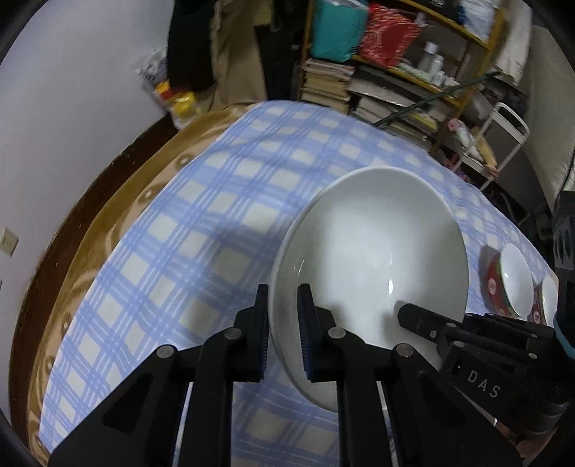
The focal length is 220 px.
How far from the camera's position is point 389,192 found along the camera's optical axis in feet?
0.450

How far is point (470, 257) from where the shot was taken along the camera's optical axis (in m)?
0.218

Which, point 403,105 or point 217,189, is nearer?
point 217,189

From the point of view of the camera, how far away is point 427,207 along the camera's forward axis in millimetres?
133

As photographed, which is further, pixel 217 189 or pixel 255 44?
pixel 255 44

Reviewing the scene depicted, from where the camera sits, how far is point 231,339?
7.3cm

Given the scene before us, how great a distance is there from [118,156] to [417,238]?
106.9cm

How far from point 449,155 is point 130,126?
1.514 m

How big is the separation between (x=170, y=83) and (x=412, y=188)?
0.892 metres

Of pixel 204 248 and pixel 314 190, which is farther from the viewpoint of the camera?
pixel 314 190

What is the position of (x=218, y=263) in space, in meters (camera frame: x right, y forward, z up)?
(-0.062, 0.199, -0.027)

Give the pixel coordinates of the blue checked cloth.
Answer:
[216, 216]

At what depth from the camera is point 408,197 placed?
0.443 feet

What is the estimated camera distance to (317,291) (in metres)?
0.149

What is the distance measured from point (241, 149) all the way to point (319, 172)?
10.8 cm

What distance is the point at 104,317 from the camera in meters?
0.163

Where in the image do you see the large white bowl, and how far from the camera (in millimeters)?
(377,252), 160 millimeters

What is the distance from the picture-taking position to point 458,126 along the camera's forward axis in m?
0.586

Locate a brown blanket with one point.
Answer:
(126, 201)

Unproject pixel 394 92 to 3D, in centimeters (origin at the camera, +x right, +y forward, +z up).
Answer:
(46.4, 71.5, 60.1)
